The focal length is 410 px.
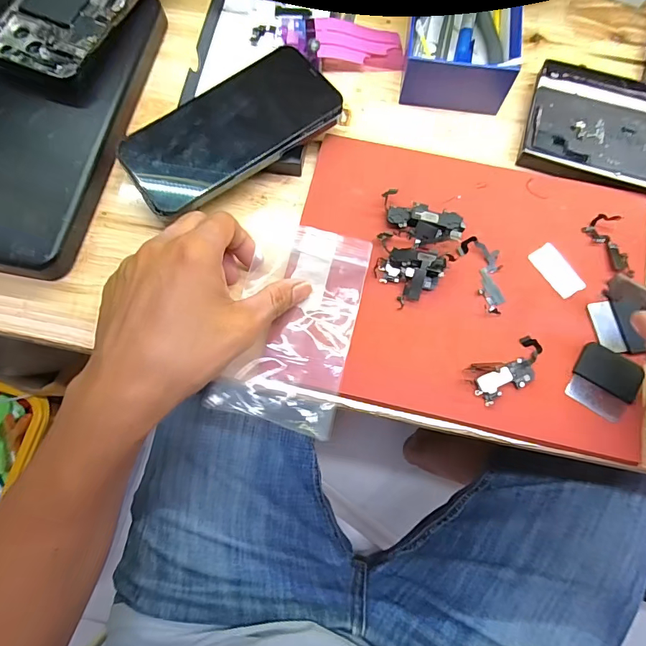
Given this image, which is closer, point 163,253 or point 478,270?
point 163,253

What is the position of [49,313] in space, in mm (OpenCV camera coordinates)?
(-193, -7, 289)

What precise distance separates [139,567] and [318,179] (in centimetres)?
36.8

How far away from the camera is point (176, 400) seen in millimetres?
213

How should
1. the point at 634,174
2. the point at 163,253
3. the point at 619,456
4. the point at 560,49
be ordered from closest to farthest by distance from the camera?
the point at 163,253
the point at 619,456
the point at 634,174
the point at 560,49

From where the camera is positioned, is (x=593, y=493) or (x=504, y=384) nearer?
(x=504, y=384)

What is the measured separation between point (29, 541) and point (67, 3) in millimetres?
370

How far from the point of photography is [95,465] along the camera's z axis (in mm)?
205

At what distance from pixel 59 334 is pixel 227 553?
0.760ft

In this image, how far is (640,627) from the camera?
2.589 feet

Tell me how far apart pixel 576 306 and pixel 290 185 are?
0.735ft

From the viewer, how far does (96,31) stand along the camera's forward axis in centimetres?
30.6

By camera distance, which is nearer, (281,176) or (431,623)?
(281,176)

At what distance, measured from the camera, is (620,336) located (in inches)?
10.78

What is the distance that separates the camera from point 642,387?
269 mm

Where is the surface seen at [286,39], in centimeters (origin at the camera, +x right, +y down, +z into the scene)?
(-3.1, -24.0, 34.5)

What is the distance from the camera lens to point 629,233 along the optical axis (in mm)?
295

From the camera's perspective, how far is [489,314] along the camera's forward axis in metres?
0.28

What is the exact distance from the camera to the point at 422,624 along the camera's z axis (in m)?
0.36

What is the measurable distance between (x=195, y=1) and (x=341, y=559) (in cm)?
53.8

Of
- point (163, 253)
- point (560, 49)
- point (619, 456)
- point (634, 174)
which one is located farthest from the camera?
point (560, 49)

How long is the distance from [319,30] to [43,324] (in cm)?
31.4

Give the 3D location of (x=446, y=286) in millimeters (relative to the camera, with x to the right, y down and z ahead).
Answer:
(87, -25, 286)
